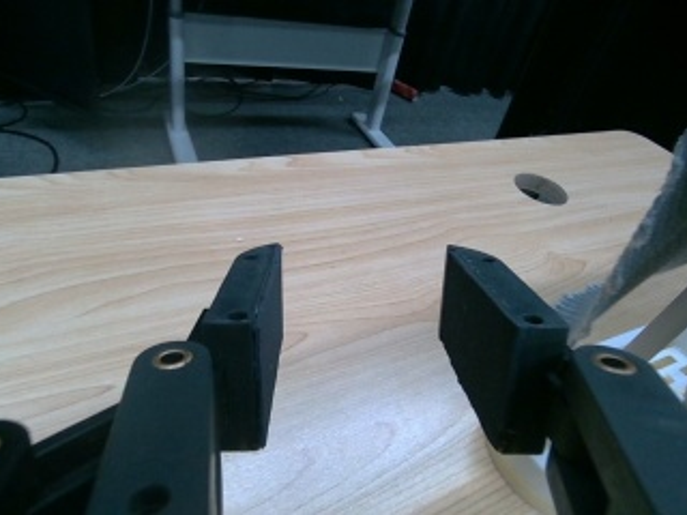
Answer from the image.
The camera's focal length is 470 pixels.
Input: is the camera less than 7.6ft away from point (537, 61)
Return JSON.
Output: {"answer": true}
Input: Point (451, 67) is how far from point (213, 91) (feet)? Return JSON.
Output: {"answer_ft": 3.8}
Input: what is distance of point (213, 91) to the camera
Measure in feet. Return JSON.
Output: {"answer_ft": 6.0}
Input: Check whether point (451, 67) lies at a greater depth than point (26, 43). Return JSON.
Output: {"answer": true}
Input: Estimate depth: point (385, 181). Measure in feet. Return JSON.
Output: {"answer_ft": 1.3}
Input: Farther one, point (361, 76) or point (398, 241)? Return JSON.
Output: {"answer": "point (361, 76)"}
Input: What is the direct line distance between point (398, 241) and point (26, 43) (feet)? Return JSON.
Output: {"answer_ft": 4.7}
